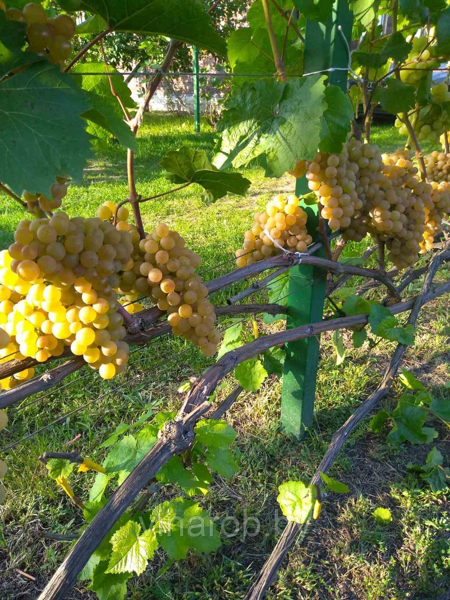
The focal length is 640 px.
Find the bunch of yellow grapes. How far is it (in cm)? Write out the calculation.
Pixel: (167, 282)
Edge pixels: (108, 203), (216, 351)
Size in the image = sqrt((216 - 108)^2 + (351 - 203)^2) = 183 px
True size: about 16.5 cm
Distance from the camera = focal length * true size / size in the image = 640 * 16.5 / 183 = 57.7 cm
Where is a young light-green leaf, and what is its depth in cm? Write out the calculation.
Pixel: (131, 549)
Edge pixels: (116, 572), (147, 529)
Size in the image = sqrt((147 - 116)^2 + (572 - 529)^2) = 53 px
True size: about 5.3 cm
Distance from the camera = focal length * true size / size in the image = 640 * 5.3 / 53 = 64.0 cm
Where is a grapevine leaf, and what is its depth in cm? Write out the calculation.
Pixel: (272, 122)
Edge pixels: (214, 161), (323, 96)
Size in the image = sqrt((323 - 214)^2 + (161 - 96)^2) = 127 px
True size: about 12.2 cm
Distance from the camera = focal length * true size / size in the image = 640 * 12.2 / 127 = 61.5 cm
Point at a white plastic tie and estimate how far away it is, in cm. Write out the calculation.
Pixel: (284, 250)
Edge pixels: (264, 233), (301, 258)
Size in the image = sqrt((301 - 264)^2 + (258 - 233)^2) = 45 px
True size: about 5.3 cm
Distance from the camera = focal length * true size / size in the image = 640 * 5.3 / 45 = 75.4 cm
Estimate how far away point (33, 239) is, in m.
0.487
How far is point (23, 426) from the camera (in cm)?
98.5
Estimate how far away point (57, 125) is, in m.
0.450
